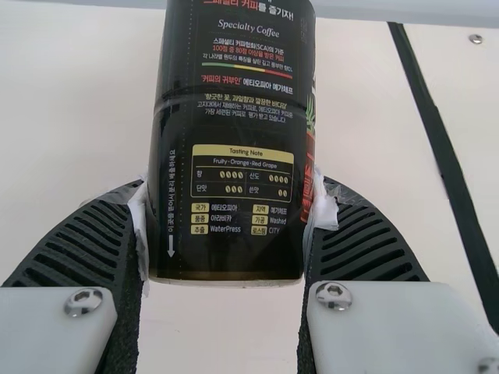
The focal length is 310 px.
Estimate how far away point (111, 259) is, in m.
0.079
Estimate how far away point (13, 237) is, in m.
0.201
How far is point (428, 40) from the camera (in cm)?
31.7
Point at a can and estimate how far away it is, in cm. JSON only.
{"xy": [232, 143], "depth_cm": 9.2}
